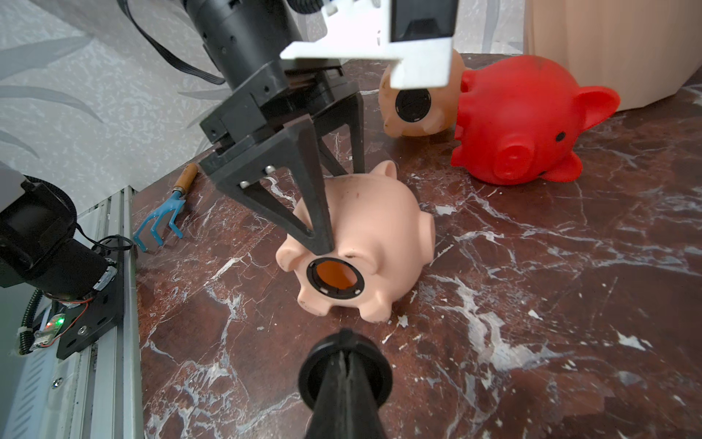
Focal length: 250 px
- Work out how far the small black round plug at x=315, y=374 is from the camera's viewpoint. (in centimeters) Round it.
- Around 9 cm
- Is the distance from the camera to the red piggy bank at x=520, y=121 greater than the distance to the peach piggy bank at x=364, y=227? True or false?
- True
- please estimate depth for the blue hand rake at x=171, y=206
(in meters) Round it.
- Around 0.41 m
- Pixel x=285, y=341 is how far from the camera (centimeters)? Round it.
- Around 23 cm
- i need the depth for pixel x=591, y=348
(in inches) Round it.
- Around 6 in
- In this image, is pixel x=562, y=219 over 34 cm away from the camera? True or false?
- False
